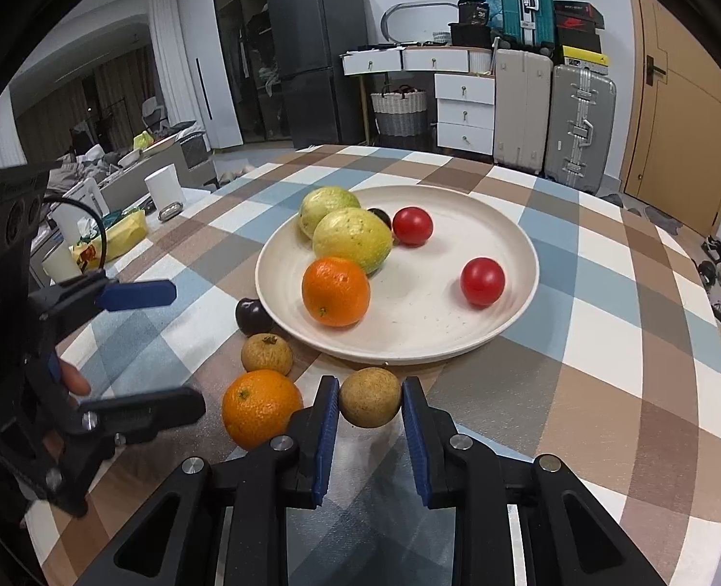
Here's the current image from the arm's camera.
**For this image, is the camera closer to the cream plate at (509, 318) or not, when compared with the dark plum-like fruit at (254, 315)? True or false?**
true

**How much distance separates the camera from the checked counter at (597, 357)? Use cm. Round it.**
roughly 14cm

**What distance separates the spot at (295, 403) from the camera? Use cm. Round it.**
roughly 12cm

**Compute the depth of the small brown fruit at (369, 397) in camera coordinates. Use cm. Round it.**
roughly 10cm

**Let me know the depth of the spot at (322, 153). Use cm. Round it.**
roughly 51cm

